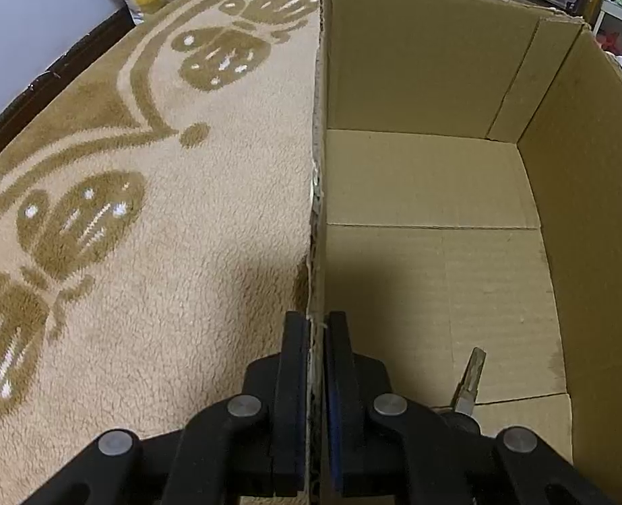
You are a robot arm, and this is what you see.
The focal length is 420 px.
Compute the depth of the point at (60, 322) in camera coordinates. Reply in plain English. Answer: The point at (60, 322) sits about 8.5 in away.
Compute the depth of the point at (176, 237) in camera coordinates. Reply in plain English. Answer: The point at (176, 237) sits about 9.4 in away.
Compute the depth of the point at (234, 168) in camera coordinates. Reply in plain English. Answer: The point at (234, 168) sits about 10.2 in away.
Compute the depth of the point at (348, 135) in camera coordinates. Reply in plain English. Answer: The point at (348, 135) sits about 9.8 in away.
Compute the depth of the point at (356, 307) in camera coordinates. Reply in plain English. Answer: The point at (356, 307) sits about 8.1 in away.
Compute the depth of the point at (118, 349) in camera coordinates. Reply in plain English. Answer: The point at (118, 349) sits about 8.1 in away.
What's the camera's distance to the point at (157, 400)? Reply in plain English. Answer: Close to 7.6 in.
